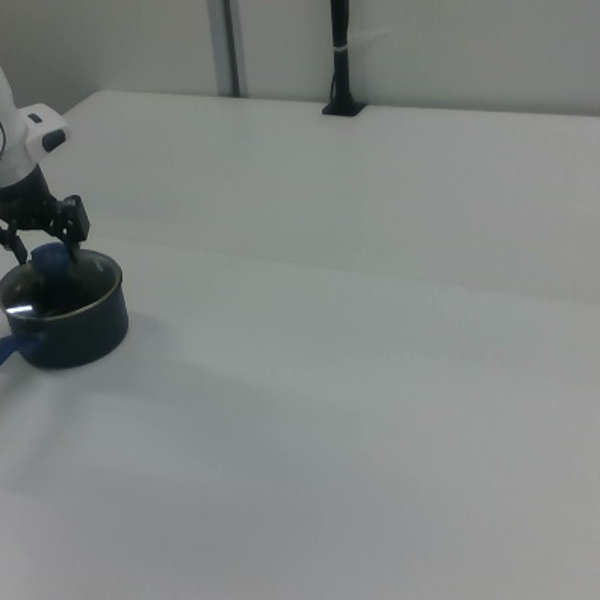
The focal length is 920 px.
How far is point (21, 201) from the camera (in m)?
1.105
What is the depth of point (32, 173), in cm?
109.8
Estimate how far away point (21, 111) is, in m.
1.102
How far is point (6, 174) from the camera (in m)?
1.061
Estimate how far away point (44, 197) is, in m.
1.130
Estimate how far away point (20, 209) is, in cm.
111.2
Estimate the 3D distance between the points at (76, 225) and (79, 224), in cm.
0.5
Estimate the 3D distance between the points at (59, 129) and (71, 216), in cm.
11.6
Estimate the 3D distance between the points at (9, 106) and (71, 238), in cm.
21.7
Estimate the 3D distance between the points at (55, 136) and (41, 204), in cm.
9.5
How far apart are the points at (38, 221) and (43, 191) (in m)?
0.044
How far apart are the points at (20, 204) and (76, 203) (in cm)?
7.4
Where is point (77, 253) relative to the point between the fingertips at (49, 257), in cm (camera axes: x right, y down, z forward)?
4.2, -0.5, -2.4
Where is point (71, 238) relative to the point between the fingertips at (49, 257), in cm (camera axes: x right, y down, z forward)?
3.8, -2.3, -5.1
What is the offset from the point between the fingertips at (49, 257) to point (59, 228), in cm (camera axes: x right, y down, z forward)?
2.5, -3.4, -6.2
